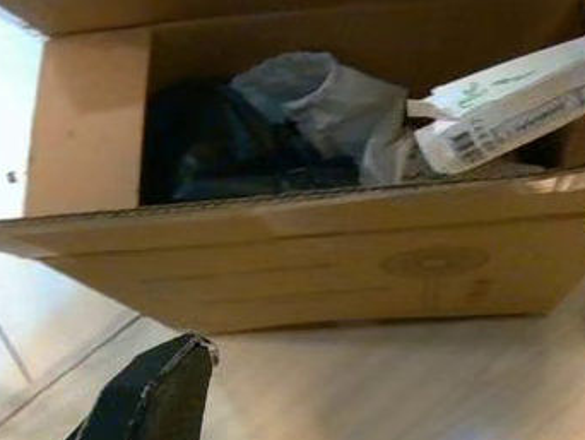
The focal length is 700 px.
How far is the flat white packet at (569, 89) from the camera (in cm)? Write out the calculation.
Real span ~ 3.2 cm
Endpoints: (554, 47), (580, 117)
Span in the image = sqrt((580 - 554)**2 + (117 - 47)**2) = 75 px
Depth = focal length * real span / span in the image = 700 * 3.2 / 75 = 29.9 cm
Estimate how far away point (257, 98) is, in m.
0.578
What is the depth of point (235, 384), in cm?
75.8
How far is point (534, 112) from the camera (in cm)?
28.9
